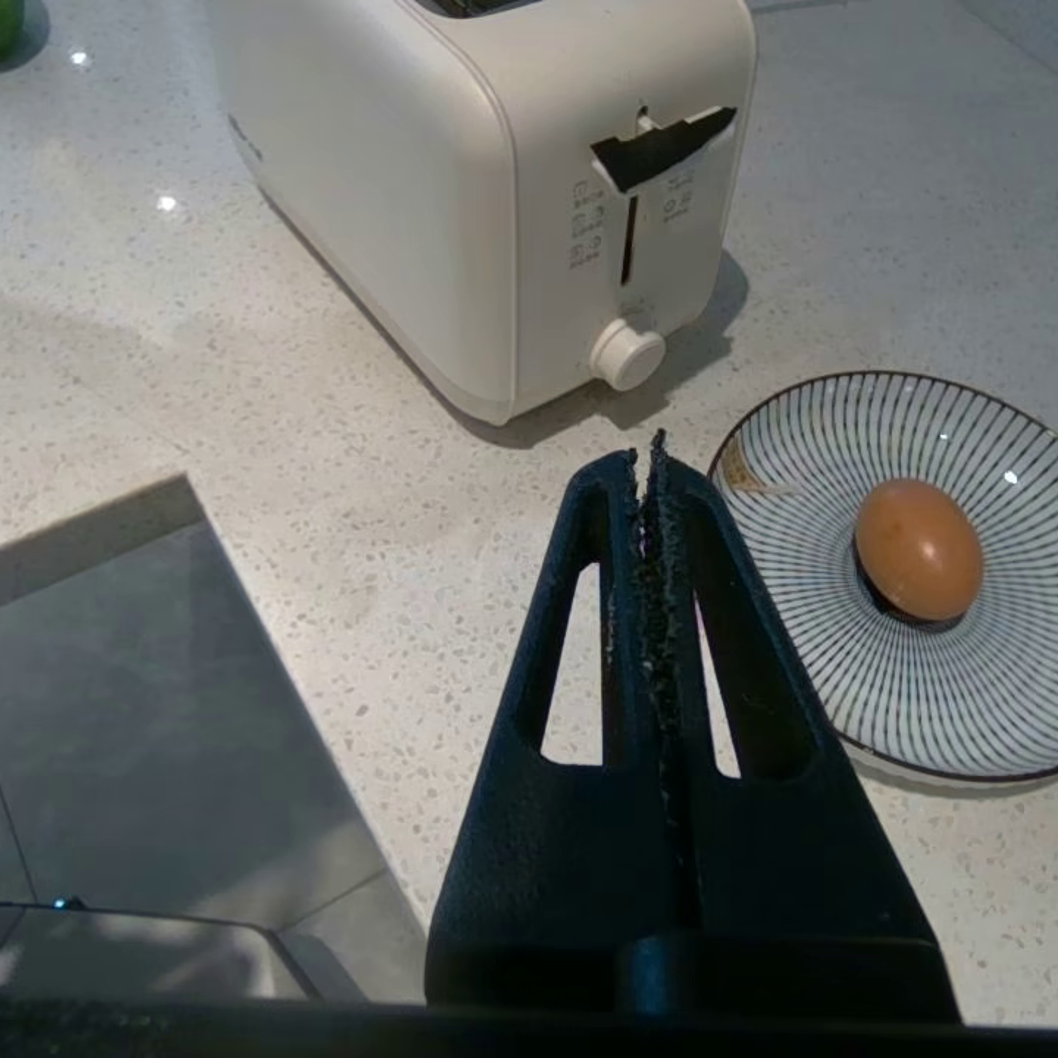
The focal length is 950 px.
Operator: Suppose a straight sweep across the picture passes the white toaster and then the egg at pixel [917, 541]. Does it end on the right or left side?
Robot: Right.
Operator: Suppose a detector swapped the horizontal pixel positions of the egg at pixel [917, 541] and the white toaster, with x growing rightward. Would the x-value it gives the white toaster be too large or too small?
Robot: Too large.
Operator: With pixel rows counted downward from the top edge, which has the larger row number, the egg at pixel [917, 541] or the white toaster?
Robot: The egg.
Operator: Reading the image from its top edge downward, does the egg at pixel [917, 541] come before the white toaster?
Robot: No.
